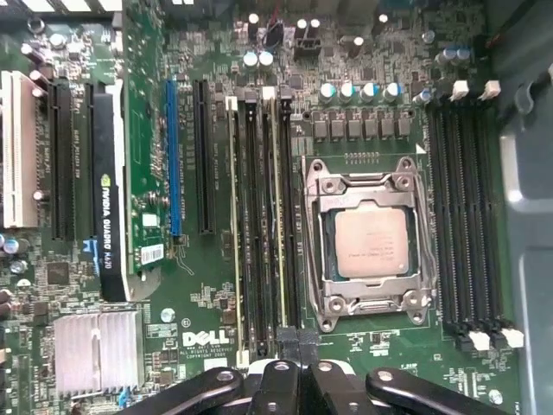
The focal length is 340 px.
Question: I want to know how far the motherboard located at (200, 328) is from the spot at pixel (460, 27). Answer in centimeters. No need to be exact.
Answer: 25

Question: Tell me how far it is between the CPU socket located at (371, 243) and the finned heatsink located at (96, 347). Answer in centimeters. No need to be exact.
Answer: 17

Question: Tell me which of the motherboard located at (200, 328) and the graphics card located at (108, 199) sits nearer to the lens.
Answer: graphics card

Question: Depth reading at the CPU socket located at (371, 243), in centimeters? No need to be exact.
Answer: 20

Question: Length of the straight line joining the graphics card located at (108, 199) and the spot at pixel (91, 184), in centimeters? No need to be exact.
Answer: 8

